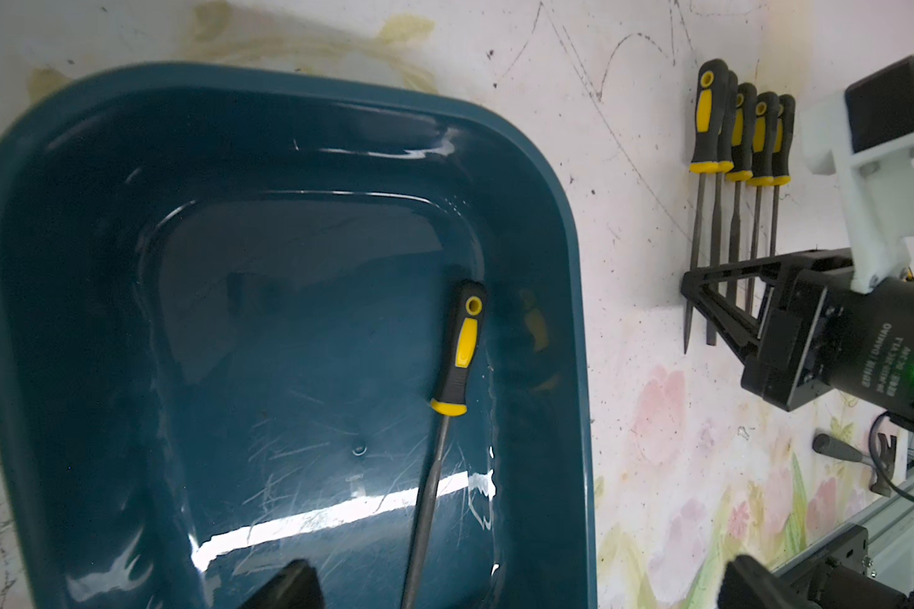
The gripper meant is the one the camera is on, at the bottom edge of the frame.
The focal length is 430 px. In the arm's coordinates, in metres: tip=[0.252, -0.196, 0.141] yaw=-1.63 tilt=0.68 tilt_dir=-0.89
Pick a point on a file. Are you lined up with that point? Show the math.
File: at (440, 446)
Going straight down, the gripper lands at: (387, 448)
Offset right in the image ~ 0.024 m
Offset up in the image ~ -0.002 m
Image right, in the arm's axes = (cos(yaw), sin(yaw)) = (cos(-1.63), sin(-1.63)) = (-0.059, -0.998)
Image up, in the arm's axes = (-sin(yaw), cos(yaw)) = (0.998, -0.059)
Move = offset right * image right + offset up * image up = 0.024 * (-0.059, -0.998) + (-0.002) * (0.998, -0.059) = (-0.003, -0.024) m
Target = tip + move = (0.252, -0.196) + (-0.003, -0.024) = (0.249, -0.220) m
Length of the move = sqrt((-0.003)**2 + (-0.024)**2) = 0.024 m
Lined up (within 0.02 m)? 0.024 >= 0.02, so no
